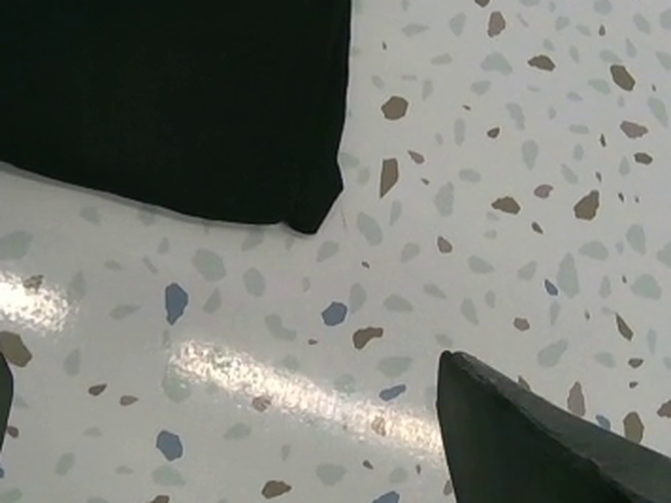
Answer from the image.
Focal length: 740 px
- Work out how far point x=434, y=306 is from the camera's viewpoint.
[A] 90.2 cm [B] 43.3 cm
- B
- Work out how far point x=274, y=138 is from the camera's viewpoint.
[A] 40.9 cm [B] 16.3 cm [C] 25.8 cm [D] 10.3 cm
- A
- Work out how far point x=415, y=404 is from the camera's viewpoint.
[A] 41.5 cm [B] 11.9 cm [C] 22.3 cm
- A
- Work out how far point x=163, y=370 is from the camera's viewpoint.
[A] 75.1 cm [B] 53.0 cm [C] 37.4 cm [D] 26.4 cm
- C
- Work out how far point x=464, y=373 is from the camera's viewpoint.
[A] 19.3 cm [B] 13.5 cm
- B
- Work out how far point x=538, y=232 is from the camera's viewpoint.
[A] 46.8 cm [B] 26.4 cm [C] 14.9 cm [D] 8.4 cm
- A
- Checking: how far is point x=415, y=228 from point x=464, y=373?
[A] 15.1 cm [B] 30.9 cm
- B
